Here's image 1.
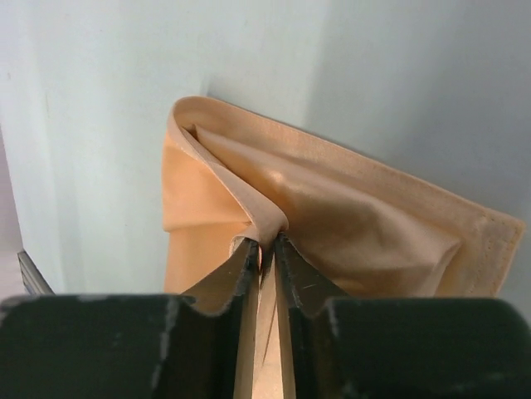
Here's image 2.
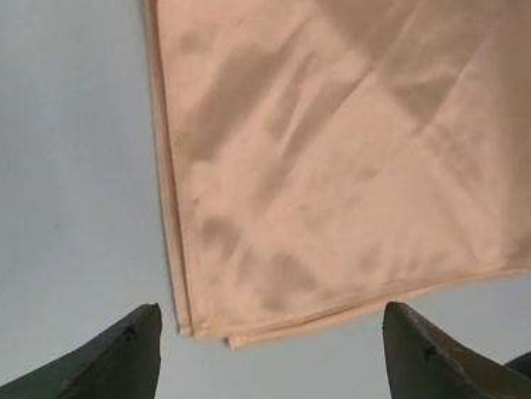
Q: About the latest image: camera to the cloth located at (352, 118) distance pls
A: 30.3 centimeters.
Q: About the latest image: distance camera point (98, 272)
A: 25.1 centimeters.
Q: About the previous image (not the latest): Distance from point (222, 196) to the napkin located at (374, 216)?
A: 7.8 centimeters.
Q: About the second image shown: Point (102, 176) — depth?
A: 24.8 centimeters.
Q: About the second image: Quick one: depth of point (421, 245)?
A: 33.7 centimeters.
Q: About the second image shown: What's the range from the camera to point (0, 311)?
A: 23.4 centimeters.
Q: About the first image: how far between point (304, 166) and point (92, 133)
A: 24.6 centimeters.
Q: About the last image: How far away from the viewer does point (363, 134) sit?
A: 30.8 centimeters.
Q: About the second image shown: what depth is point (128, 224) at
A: 25.5 centimeters.
